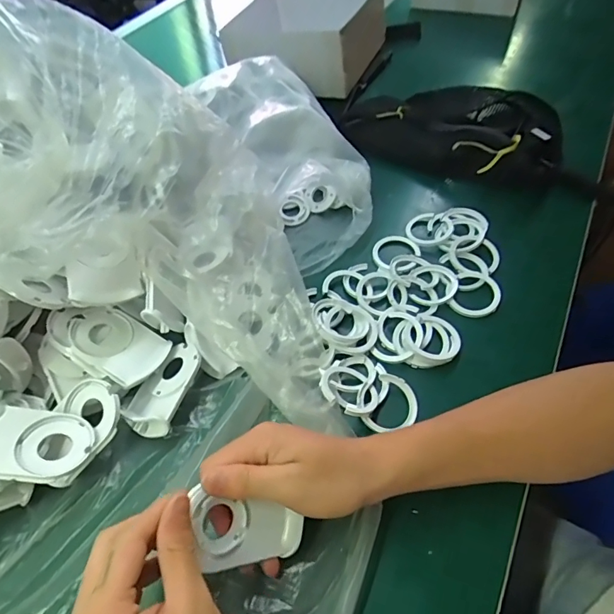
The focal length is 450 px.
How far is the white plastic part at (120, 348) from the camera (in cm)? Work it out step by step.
Opposite edges: (70, 321), (154, 371)
Physical size: about 8.6 cm
Size in pixels = sqrt((154 - 70)^2 + (371 - 321)^2) = 98 px
Distance = focal length * physical size / size in pixels = 450 * 8.6 / 98 = 39.5 cm
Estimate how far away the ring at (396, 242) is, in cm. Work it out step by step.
Opposite edges: (371, 252), (420, 252)
Physical size: about 5.3 cm
Size in pixels = 420 - 371 = 49 px
Distance = focal length * physical size / size in pixels = 450 * 5.3 / 49 = 48.7 cm
